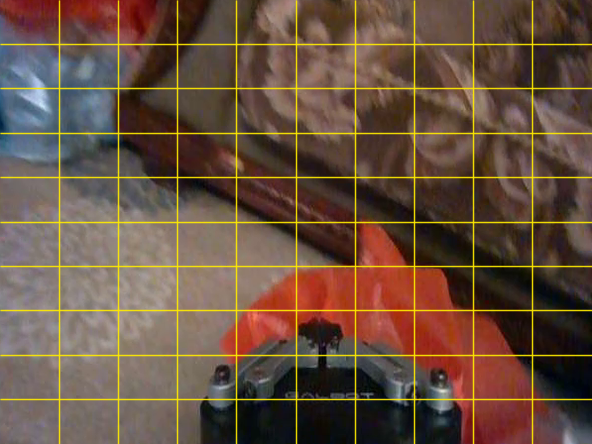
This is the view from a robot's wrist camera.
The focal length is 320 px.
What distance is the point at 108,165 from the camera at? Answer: Approx. 84cm.
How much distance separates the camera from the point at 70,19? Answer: Approx. 73cm.
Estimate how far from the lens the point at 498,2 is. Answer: Approx. 122cm.
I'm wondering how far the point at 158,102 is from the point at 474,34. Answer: Approx. 117cm.
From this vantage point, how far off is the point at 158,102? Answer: Approx. 75cm.
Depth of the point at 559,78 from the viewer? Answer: Approx. 103cm.
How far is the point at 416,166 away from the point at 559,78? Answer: Approx. 81cm.
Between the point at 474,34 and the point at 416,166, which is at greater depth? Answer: The point at 474,34.
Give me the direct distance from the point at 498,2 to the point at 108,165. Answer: Approx. 142cm.
